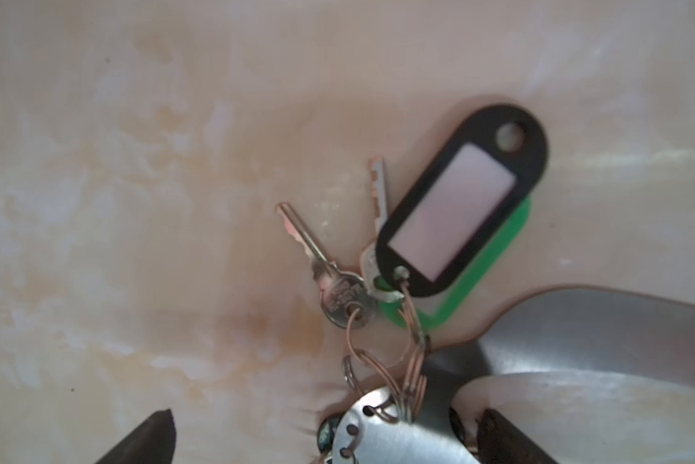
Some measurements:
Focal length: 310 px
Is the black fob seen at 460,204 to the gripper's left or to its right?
right
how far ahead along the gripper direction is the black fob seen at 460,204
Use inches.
0.6
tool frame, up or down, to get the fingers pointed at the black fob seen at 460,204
up
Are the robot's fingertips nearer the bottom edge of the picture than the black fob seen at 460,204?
yes
